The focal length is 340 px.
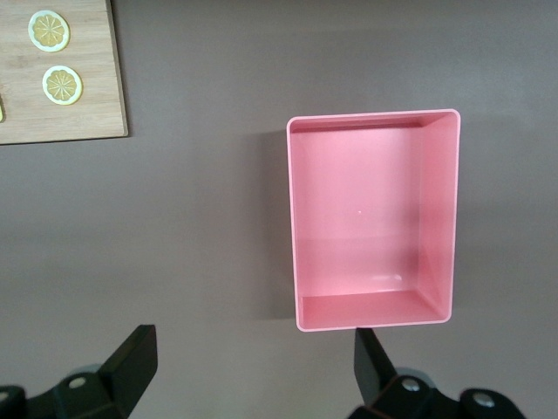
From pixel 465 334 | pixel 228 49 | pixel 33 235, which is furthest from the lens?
pixel 465 334

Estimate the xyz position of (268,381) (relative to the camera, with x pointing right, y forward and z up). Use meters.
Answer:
(-0.025, 0.646, -0.327)

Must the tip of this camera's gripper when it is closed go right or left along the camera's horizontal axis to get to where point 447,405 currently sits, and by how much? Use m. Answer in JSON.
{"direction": "right", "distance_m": 0.061}

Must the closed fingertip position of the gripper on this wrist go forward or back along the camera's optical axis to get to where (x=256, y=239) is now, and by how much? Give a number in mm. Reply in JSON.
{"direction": "forward", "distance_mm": 430}

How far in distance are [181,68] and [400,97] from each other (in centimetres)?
35.9

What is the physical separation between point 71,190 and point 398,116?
0.540 meters

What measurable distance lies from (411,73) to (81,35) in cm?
52.4

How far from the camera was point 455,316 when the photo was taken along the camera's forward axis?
626 millimetres

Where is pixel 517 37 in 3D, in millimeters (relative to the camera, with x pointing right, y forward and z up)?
(380, 538, 278)

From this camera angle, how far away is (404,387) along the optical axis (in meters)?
0.102

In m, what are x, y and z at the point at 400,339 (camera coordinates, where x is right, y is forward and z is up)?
(0.225, 0.633, -0.242)

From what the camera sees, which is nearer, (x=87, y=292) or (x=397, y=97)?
(x=397, y=97)

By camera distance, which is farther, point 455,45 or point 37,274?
point 37,274

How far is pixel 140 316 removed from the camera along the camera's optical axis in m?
0.616

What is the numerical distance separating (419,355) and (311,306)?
247 millimetres

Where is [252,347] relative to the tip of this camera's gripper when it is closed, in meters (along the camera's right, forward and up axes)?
(-0.043, 0.468, -0.197)

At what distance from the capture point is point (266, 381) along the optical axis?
2.120 feet

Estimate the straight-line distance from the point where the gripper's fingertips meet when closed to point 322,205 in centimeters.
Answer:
43.3

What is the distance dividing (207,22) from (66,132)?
0.947 feet

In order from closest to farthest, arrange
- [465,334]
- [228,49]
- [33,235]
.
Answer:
1. [228,49]
2. [33,235]
3. [465,334]

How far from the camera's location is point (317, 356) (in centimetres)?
63.8

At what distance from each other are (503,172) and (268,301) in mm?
471

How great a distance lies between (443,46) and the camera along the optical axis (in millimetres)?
539

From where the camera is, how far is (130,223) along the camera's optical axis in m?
0.584

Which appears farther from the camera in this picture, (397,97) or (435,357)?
(435,357)

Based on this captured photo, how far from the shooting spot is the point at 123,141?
559 millimetres

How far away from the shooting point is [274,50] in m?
0.536
